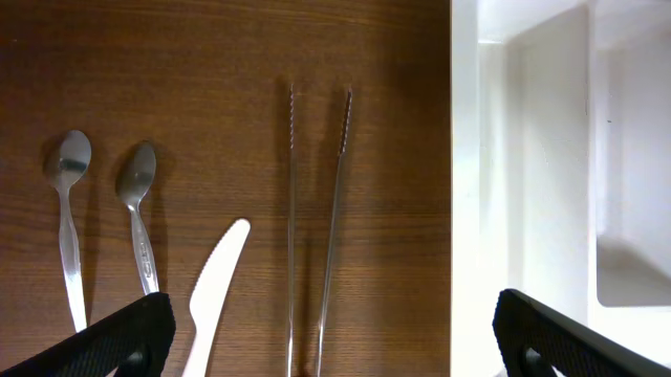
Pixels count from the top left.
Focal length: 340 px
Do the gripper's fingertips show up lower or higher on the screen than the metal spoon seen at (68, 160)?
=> lower
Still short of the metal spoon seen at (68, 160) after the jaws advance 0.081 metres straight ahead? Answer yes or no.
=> yes
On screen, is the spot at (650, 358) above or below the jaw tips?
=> below
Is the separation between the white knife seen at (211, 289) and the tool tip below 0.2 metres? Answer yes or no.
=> yes
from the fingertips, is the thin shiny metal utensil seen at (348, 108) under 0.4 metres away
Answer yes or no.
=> yes
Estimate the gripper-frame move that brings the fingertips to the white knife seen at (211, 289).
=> left by 0.087 metres, down by 0.095 metres, forward by 0.111 metres
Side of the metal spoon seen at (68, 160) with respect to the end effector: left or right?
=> left
